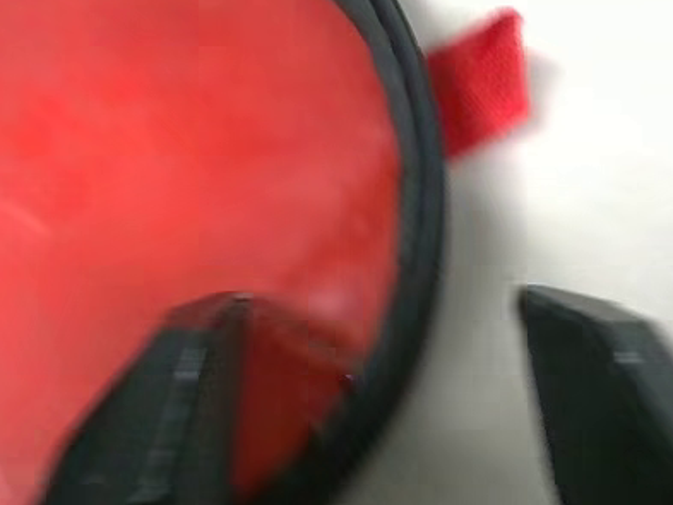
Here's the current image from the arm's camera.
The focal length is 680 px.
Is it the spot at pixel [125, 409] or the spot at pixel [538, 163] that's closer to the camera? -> the spot at pixel [125, 409]
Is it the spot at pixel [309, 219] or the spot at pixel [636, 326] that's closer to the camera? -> the spot at pixel [636, 326]
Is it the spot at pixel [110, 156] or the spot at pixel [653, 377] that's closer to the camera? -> the spot at pixel [653, 377]
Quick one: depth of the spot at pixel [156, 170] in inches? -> ~4.8 in
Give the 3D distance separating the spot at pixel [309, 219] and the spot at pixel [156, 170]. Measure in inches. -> ~1.2 in
